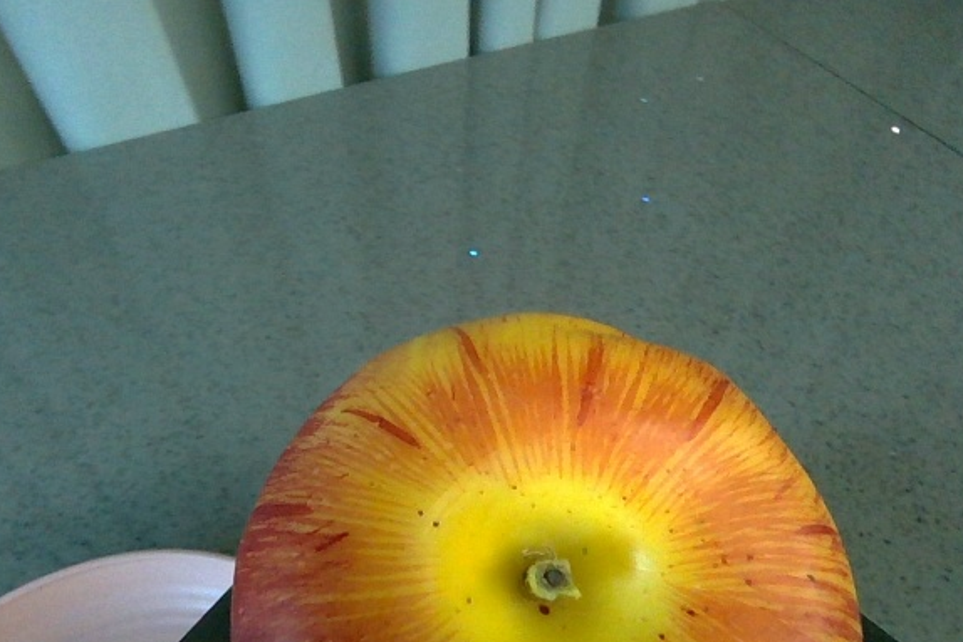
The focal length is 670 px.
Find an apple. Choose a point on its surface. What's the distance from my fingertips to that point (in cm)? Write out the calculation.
Where the fingertips would meet: pixel (506, 549), depth: about 10.2 cm
Apple: pixel (542, 567), depth: about 6.6 cm
Forward = object depth - fingertip depth = 6.6 - 10.2 = -3.6 cm
Right of the fingertips: about 0.1 cm
Down from the fingertips: about -0.6 cm
Straight-line distance = sqrt(forward^2 + right^2 + down^2) = sqrt((-3.6)^2 + 0.1^2 + (-0.6)^2) = 3.7 cm
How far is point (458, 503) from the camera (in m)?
0.068
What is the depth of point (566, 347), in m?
0.074
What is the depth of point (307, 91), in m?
0.494
